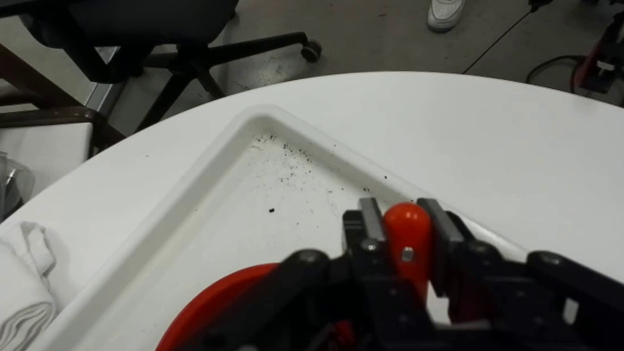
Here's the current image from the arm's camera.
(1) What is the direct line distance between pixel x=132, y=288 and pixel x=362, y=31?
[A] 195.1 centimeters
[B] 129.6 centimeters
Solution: B
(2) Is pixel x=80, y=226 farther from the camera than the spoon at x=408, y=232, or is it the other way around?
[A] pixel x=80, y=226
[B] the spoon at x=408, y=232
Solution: A
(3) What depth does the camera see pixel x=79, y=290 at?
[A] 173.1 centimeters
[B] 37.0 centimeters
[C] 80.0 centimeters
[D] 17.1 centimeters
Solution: B
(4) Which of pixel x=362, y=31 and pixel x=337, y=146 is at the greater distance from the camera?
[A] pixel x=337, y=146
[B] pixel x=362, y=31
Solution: B
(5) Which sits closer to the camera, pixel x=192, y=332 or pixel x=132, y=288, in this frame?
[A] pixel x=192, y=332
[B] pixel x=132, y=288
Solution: A
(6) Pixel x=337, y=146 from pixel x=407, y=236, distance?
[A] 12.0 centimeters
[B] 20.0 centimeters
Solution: B
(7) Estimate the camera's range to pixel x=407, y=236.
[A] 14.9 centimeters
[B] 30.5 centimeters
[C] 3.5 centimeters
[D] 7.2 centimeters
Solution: A
